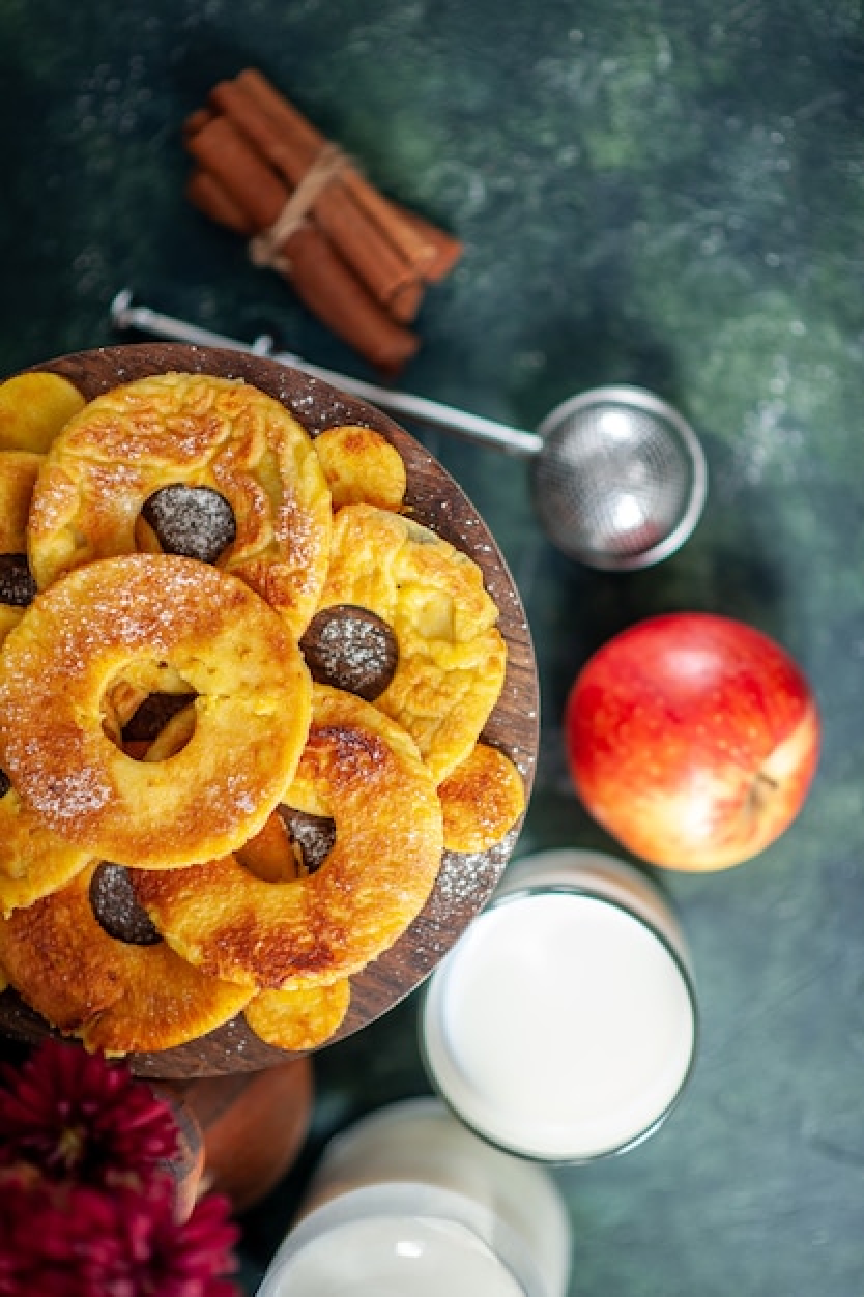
(1) Looking at this photo, is the small round pastry located at column 340, row 885 farther from the camera than the bundle of cinnamon sticks located at column 315, row 218?
Solution: No.
(2) Work out how far the glass of milk located at column 562, row 1012 is from the bundle of cinnamon sticks located at column 315, row 218. Answer in a sentence.
Solution: I'd say 24.2 centimetres.
(3) Please estimate how far the red apple located at column 693, row 740 lies from the cinnamon stick located at column 299, row 247. Tell me briefly.
Solution: About 18.8 centimetres.
(4) Report the point-to-point distance between the metal tea strainer located at column 572, row 454 and the small round pastry located at column 340, row 885. Tell me briefly.
Solution: Around 17.5 centimetres.
(5) distance from the spot at column 405, row 268 to the spot at column 545, row 270? Tell me briefly.
Solution: ~4.6 centimetres
